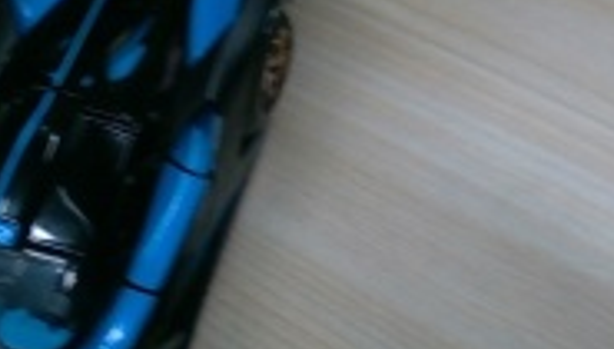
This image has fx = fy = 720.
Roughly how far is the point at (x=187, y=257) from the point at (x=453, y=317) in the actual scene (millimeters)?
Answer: 54
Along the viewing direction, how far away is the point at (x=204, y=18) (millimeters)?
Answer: 145
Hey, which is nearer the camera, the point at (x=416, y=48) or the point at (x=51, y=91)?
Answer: point at (x=51, y=91)
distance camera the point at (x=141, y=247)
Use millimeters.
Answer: 130
